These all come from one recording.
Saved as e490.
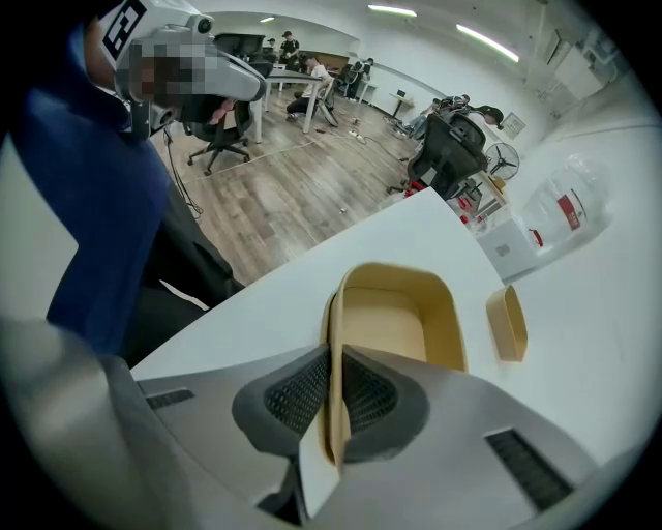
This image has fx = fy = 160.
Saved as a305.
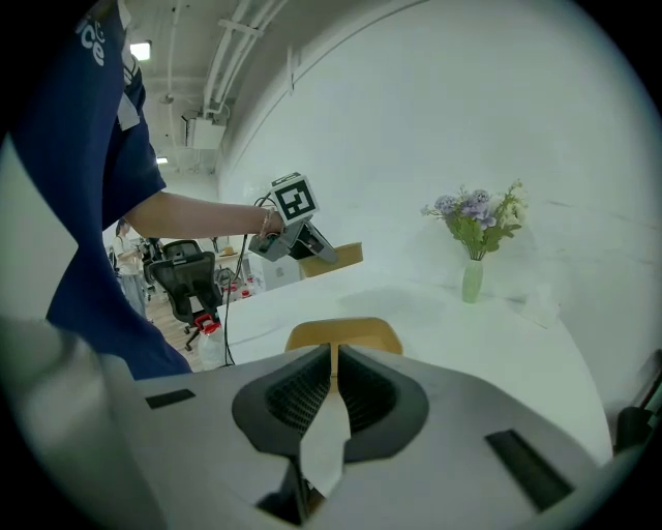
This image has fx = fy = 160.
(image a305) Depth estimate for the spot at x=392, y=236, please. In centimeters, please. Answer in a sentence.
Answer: Looking through the camera, the spot at x=392, y=236 is about 62 centimetres away.
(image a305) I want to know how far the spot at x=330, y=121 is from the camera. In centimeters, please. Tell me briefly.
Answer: The camera depth at the spot at x=330, y=121 is 68 centimetres.
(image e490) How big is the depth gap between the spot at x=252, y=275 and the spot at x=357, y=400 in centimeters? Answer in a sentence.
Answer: The spot at x=252, y=275 is farther from the camera than the spot at x=357, y=400 by 83 centimetres.
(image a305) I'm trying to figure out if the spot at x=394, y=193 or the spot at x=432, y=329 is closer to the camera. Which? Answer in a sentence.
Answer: Of the spot at x=394, y=193 and the spot at x=432, y=329, the lower depth value goes to the spot at x=432, y=329.
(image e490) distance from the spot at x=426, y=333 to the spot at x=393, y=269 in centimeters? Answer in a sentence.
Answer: The 3D distance between the spot at x=426, y=333 and the spot at x=393, y=269 comes to 8 centimetres.
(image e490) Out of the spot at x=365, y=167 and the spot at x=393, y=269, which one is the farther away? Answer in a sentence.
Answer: Of the spot at x=365, y=167 and the spot at x=393, y=269, the one sitting further away is the spot at x=365, y=167.
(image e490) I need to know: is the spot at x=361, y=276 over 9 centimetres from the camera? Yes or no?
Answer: yes
